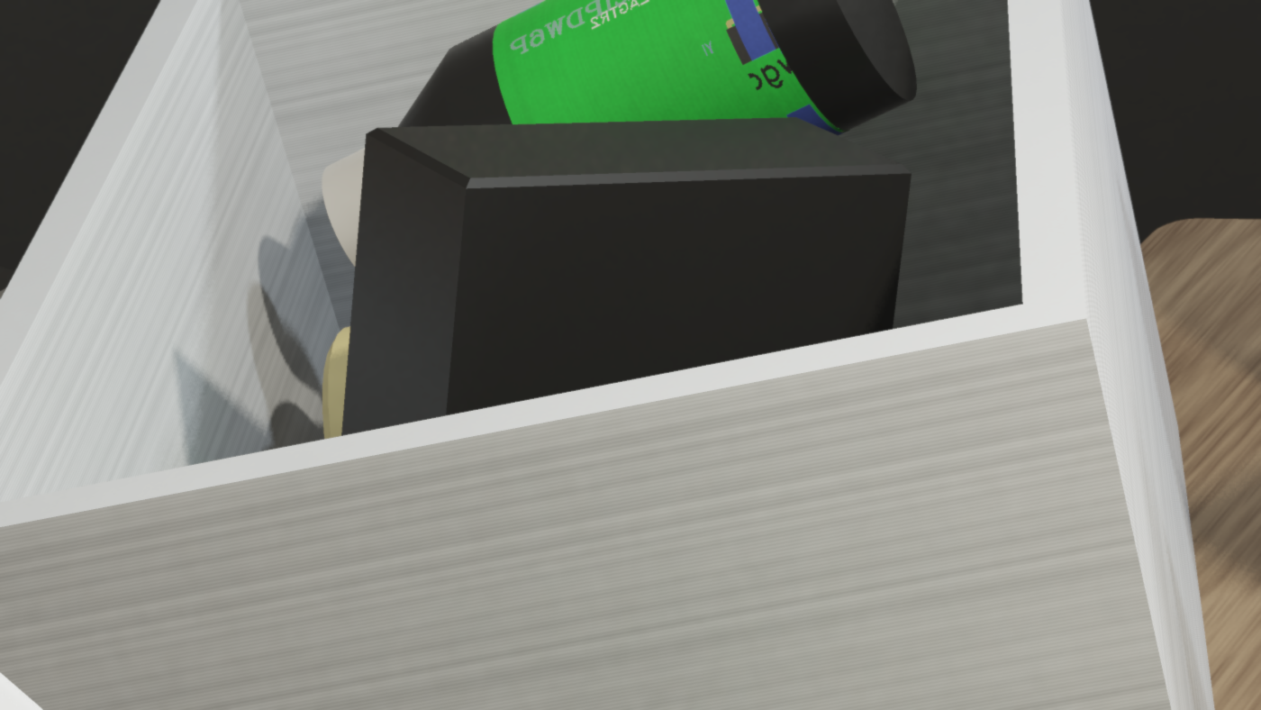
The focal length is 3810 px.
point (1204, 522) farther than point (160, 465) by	12.3 cm
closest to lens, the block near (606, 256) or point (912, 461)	point (912, 461)
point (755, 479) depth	59.9 cm
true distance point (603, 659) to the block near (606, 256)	9.9 cm
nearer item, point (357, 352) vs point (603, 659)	point (603, 659)
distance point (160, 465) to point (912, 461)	20.8 cm
